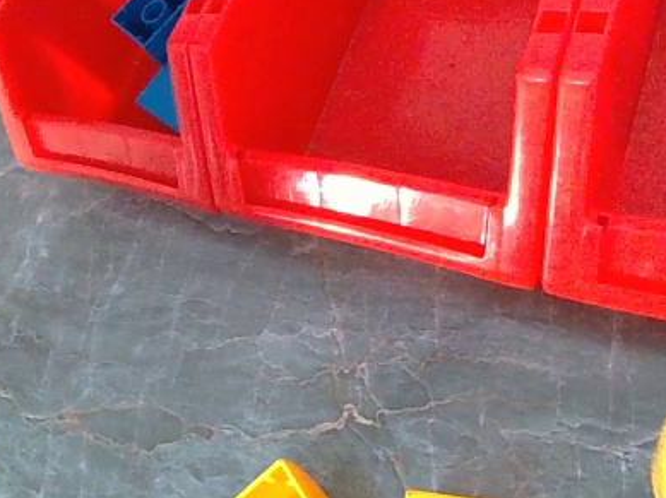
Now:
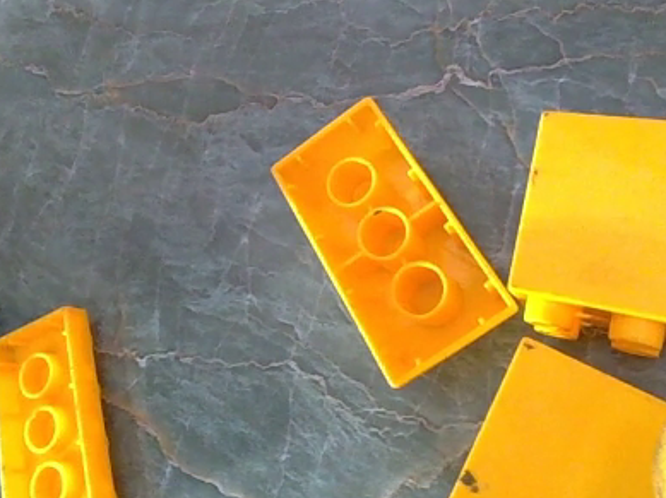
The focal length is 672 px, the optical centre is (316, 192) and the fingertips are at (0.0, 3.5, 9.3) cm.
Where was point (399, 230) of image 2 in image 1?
out of view
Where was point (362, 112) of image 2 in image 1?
[277, 471]
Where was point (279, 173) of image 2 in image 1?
out of view
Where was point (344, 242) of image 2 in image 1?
out of view
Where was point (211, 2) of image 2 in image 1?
[152, 336]
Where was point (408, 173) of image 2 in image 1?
out of view
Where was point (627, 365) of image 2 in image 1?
out of view
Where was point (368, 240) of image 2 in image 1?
out of view
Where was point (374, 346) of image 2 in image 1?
out of view
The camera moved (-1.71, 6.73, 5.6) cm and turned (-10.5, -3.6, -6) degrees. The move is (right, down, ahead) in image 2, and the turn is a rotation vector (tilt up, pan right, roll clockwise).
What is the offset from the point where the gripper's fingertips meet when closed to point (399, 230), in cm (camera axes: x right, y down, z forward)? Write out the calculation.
Same point in image 1: out of view, so can't triangulate
Depth by eye ≈ 16.1 cm
Right of the camera = (x − centre x) × depth ÷ focal length = (399 − 316) × 16.1 ÷ 672 = 2.0 cm
Down from the camera = (y − centre y) × depth ÷ focal length = (230 − 192) × 16.1 ÷ 672 = 0.9 cm
Offset = (right, down, depth) − fingertips = (2.0, 0.9, 16.1) − (0.0, 3.5, 9.3) = (2.0, -2.6, 6.8) cm
Between the fingers? no
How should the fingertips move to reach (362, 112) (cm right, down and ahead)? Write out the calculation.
Same point in image 1: (277, 471)
Lens distortion: small
With the camera's turn undone = (277, 471) rotated by (10.5, 3.6, 6) degrees = (299, 332)
Parallax in y = 332 − 112 = 220 px
Pixels from centre = 332 − 192 = 140 px
Depth = (focal length × move down − pixels from centre × move ahead) ÷ parallax = (672 × 6.73 − 140 × 5.6) ÷ 220 = (4522.56 − 784) ÷ 220 = 3738.56 ÷ 220 = 17.0 cm
Right of the camera = (x − centre x) × depth ÷ focal length = (362 − 316) × 17.0 ÷ 672 = 1.2 cm
Down from the camera = (y − centre y) × depth ÷ focal length = (112 − 192) × 17.0 ÷ 672 = -2.0 cm
Offset = (right, down, depth) − fingertips = (1.2, -2.0, 17.0) − (0.0, 3.5, 9.3) = (1.2, -5.5, 7.7) cm
Between the fingers? no
